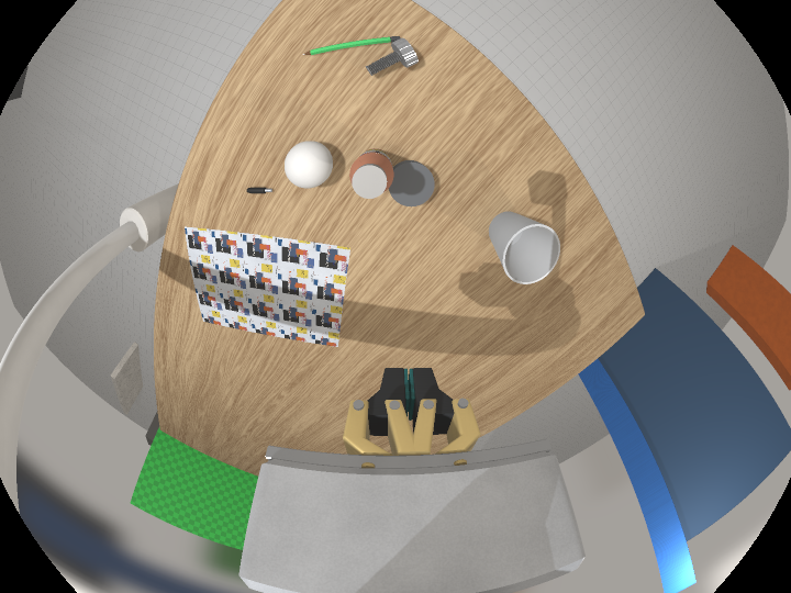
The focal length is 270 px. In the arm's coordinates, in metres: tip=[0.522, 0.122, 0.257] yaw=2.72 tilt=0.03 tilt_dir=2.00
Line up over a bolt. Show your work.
Bolt: at (399, 55)
Where the gripper would land: (392, 212)
Offset right in the picture ≈ 0.004 m
Offset up in the picture ≈ 0.212 m
Picture right, in the arm's axes = (cos(yaw), sin(yaw)) = (cos(2.72), sin(2.72)) = (-0.912, 0.409)
Picture up, in the arm's axes = (-sin(yaw), cos(yaw)) = (-0.409, -0.912)
Move = offset right · picture right + offset up · picture up = 0.004 · (-0.912, 0.409) + 0.212 · (-0.409, -0.912) = (-0.090, -0.192) m
Goal = tip + move = (0.522, 0.122) + (-0.090, -0.192) = (0.432, -0.070) m
Length of the move = √((-0.090)² + (-0.192)²) = 0.212 m
Lined up before moving (within 0.02 m)? 0.212 ≥ 0.02, so no
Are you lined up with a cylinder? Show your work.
Cylinder: at (411, 183)
Where the gripper would land: (392, 212)
Offset right in the picture ≈ 0.023 m
Offset up in the picture ≈ 0.047 m
Picture right, in the arm's axes = (cos(yaw), sin(yaw)) = (cos(2.72), sin(2.72)) = (-0.912, 0.409)
Picture up, in the arm's axes = (-sin(yaw), cos(yaw)) = (-0.409, -0.912)
Move = offset right · picture right + offset up · picture up = 0.023 · (-0.912, 0.409) + 0.047 · (-0.409, -0.912) = (-0.040, -0.033) m
Goal = tip + move = (0.522, 0.122) + (-0.040, -0.033) = (0.482, 0.089) m
Length of the move = √((-0.040)² + (-0.033)²) = 0.052 m
Lined up (within 0.02 m)? 0.052 ≥ 0.02, so no
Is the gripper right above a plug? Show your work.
Plug: at (258, 190)
Where the gripper would land: (392, 212)
Offset right in the picture ≈ -0.188 m
Offset up in the picture ≈ 0.045 m
Picture right, in the arm's axes = (cos(yaw), sin(yaw)) = (cos(2.72), sin(2.72)) = (-0.912, 0.409)
Picture up, in the arm's axes = (-sin(yaw), cos(yaw)) = (-0.409, -0.912)
Move = offset right · picture right + offset up · picture up = -0.188 · (-0.912, 0.409) + 0.045 · (-0.409, -0.912) = (0.153, -0.118) m
Goal = tip + move = (0.522, 0.122) + (0.153, -0.118) = (0.675, 0.004) m
Length of the move = √(0.153² + (-0.118)²) = 0.193 m
Lined up (within 0.02 m)? 0.193 ≥ 0.02, so no
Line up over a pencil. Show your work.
Pencil: at (352, 44)
Where the gripper would land: (392, 212)
Offset right in the picture ≈ -0.054 m
Offset up in the picture ≈ 0.235 m
Picture right, in the arm's axes = (cos(yaw), sin(yaw)) = (cos(2.72), sin(2.72)) = (-0.912, 0.409)
Picture up, in the arm's axes = (-sin(yaw), cos(yaw)) = (-0.409, -0.912)
Move = offset right · picture right + offset up · picture up = -0.054 · (-0.912, 0.409) + 0.235 · (-0.409, -0.912) = (-0.047, -0.236) m
Goal = tip + move = (0.522, 0.122) + (-0.047, -0.236) = (0.475, -0.114) m
Length of the move = √((-0.047)² + (-0.236)²) = 0.241 m
Lined up before moving (within 0.02 m)? 0.241 ≥ 0.02, so no
